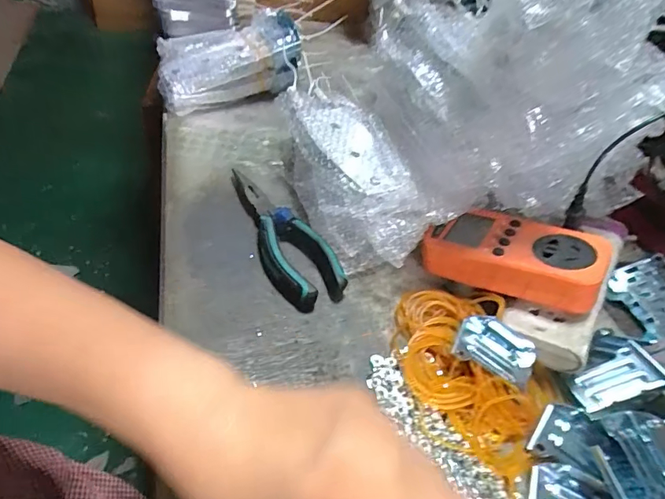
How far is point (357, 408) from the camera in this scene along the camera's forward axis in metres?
0.190

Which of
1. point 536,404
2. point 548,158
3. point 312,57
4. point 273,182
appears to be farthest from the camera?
point 312,57

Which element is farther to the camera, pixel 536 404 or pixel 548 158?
pixel 548 158

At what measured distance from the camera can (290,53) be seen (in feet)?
1.700

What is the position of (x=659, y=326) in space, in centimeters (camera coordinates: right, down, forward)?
(26.6, 6.3, 40.0)

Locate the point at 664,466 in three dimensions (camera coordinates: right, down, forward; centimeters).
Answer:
(20.2, 13.3, 30.0)

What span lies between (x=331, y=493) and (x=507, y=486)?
0.178 metres

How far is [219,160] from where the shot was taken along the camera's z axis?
1.454 ft

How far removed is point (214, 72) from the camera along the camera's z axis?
482mm

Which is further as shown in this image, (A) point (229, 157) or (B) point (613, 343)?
(A) point (229, 157)

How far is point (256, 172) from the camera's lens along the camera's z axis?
446 mm

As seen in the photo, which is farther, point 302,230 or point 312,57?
point 312,57

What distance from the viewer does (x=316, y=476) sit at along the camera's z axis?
16.5cm

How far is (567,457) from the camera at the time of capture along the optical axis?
31.0cm

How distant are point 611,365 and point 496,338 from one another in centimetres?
8.9

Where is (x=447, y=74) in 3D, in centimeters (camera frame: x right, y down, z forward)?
(8.7, -13.4, 35.8)

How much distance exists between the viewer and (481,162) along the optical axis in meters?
0.363

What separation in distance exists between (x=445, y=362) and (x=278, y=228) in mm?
171

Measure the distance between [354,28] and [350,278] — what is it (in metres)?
0.523

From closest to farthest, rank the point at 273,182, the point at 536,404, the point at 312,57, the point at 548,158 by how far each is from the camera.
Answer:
the point at 536,404
the point at 548,158
the point at 273,182
the point at 312,57

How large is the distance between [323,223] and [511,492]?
0.226 metres

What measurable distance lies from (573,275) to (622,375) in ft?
0.274

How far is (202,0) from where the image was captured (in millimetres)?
565
